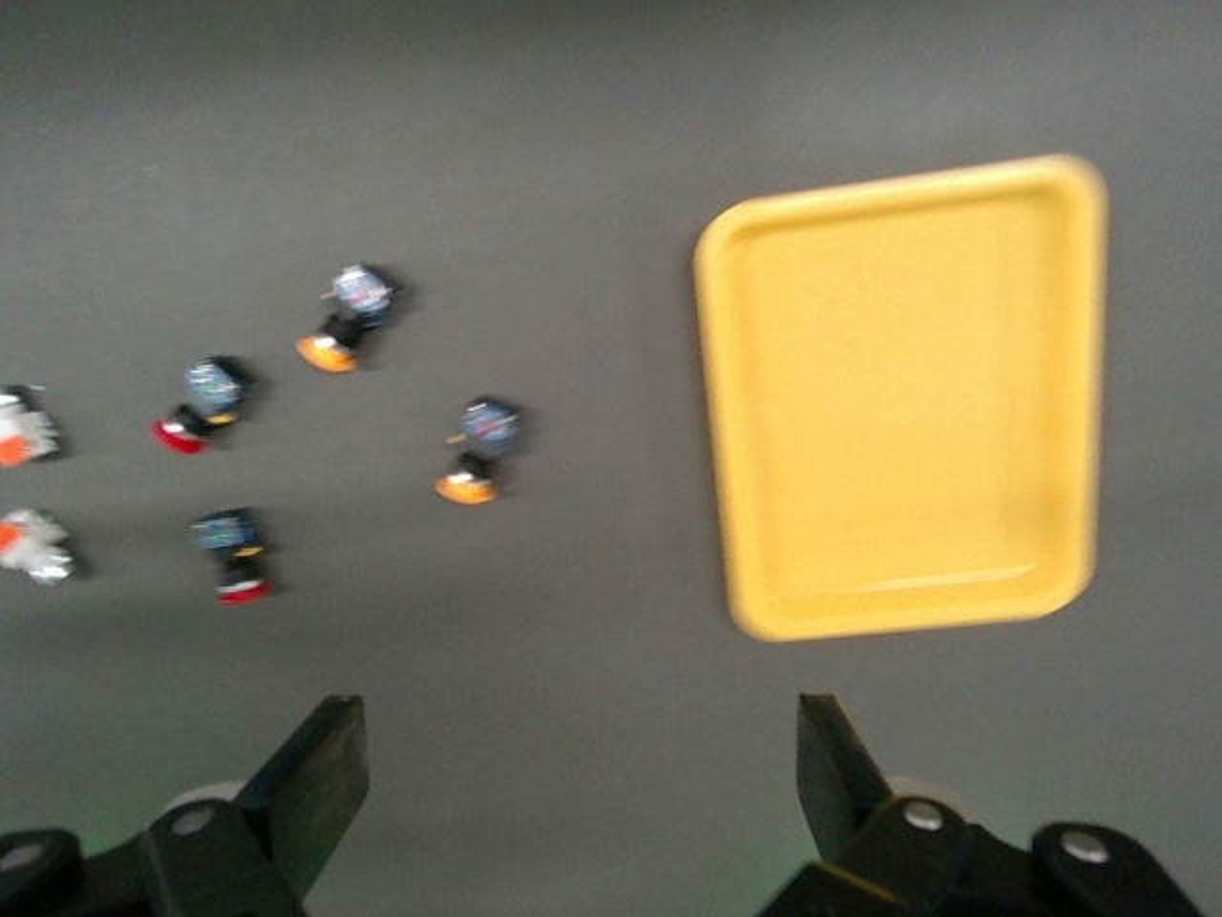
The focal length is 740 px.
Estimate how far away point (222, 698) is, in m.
0.684
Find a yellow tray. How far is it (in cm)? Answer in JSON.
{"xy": [902, 329], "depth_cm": 54.2}
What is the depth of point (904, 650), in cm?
62.0
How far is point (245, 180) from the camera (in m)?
0.548
